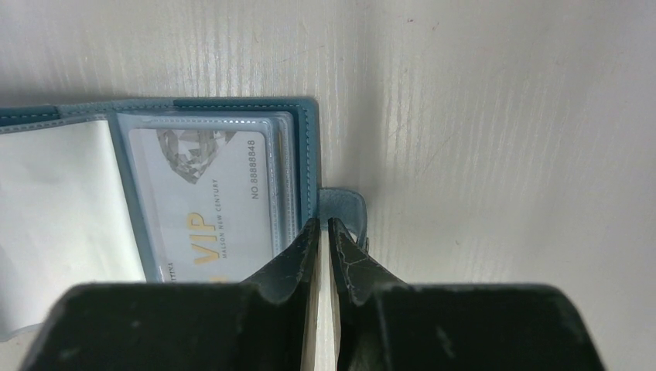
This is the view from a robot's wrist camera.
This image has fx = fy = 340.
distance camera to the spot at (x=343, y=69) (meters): 0.130
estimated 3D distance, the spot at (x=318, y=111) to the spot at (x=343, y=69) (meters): 0.019
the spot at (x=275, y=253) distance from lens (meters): 0.148
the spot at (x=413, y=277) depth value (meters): 0.169
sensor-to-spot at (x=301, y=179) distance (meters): 0.142
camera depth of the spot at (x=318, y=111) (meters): 0.137
